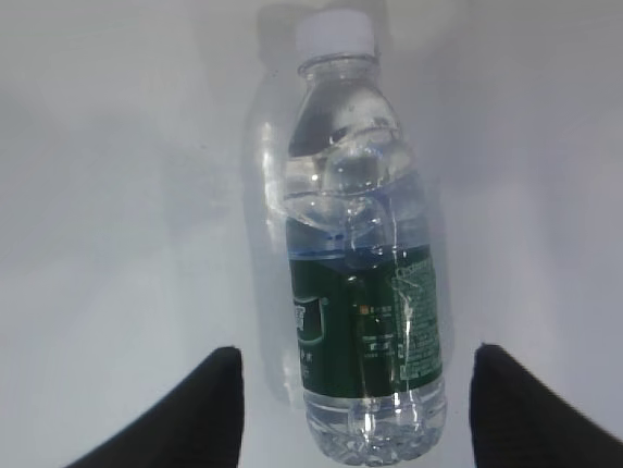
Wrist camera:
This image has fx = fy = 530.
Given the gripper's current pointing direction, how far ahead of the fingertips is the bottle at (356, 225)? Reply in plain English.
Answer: About 0.089 m.
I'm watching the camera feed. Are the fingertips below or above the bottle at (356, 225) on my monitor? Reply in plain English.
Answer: The fingertips appear below the bottle at (356, 225) in the photo.
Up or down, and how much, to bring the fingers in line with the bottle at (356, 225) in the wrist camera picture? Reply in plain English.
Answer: Nudge it 0.007 m up.
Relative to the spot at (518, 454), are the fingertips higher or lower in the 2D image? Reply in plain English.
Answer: In the 2D image, the fingertips appear higher than the spot at (518, 454).
